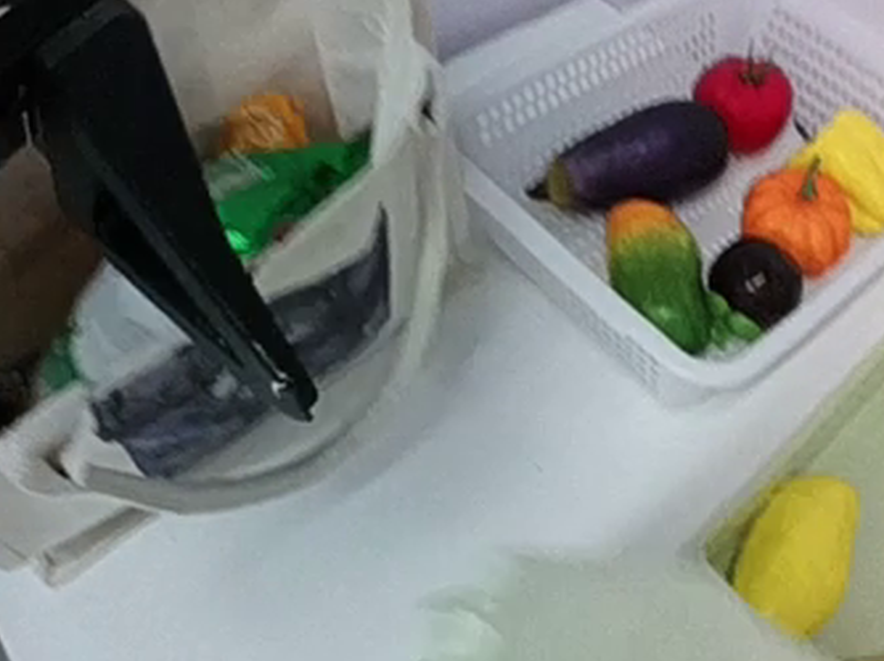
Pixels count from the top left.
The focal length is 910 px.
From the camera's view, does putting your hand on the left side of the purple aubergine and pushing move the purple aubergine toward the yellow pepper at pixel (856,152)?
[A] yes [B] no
A
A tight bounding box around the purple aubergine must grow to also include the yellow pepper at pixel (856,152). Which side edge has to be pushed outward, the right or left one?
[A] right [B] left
A
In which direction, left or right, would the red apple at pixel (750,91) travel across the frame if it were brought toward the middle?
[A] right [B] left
B
